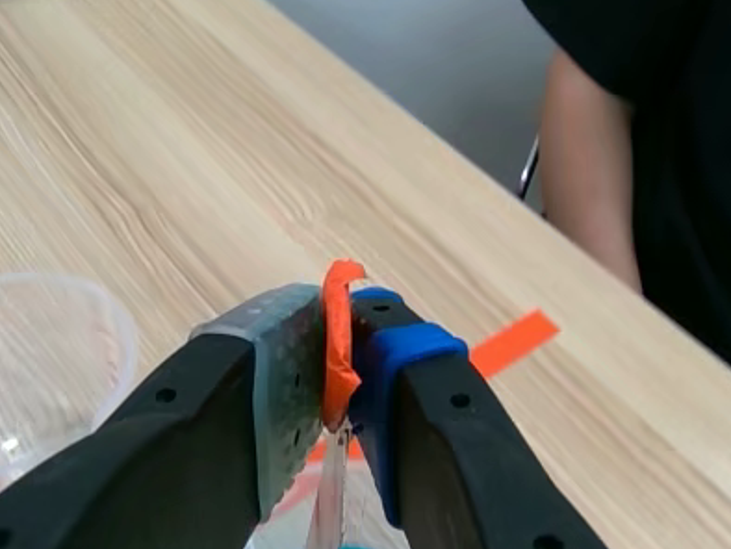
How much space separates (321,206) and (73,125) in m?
0.18

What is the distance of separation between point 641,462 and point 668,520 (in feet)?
0.10

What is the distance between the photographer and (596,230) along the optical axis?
620mm

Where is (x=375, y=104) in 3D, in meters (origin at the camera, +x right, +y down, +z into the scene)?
(0.008, -0.131, 0.568)

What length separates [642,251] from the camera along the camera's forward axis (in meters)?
0.62

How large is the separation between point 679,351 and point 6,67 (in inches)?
19.96

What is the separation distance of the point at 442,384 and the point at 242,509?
0.04 m

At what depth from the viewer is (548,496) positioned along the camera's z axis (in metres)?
0.07

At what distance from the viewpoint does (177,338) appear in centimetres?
39.2

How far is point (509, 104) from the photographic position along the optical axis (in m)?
0.92

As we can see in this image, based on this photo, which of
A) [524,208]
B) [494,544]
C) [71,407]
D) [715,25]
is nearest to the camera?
[494,544]

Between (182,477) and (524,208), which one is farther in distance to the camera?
(524,208)

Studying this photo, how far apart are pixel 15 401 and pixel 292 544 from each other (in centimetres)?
15.2

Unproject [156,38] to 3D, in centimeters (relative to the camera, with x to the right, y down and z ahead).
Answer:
(-16.7, -19.0, 59.7)

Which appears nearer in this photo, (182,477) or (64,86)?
(182,477)

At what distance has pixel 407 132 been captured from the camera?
21.51 inches

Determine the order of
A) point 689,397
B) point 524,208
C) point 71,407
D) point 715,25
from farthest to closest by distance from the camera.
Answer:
point 715,25
point 524,208
point 689,397
point 71,407

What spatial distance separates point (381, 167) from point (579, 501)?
0.27 meters

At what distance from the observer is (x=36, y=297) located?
0.990 ft

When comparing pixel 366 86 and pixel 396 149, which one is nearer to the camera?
pixel 396 149

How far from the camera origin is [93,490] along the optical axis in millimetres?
69

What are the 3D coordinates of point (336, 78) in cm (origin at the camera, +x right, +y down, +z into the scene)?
(-2.2, -15.6, 58.7)

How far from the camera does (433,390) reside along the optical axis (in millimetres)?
92
